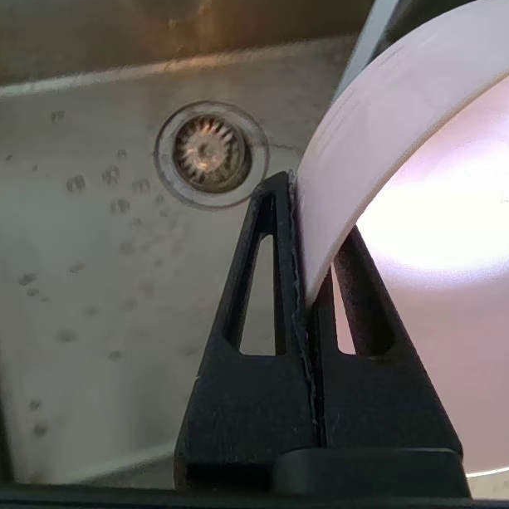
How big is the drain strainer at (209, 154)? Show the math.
Real size ≈ 11.7 cm
Edges: (155, 154), (267, 154)
Apparent size = 267 - 155 = 112 px
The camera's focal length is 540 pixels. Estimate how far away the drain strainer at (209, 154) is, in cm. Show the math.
Depth = focal length × real size / apparent size = 540 × 11.7 / 112 = 56.4 cm
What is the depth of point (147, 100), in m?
0.571
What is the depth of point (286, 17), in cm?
55.5
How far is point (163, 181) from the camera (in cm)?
55.0
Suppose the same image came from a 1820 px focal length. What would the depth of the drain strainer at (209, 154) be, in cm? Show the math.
Depth = focal length × real size / apparent size = 1820 × 11.7 / 112 = 190.1 cm
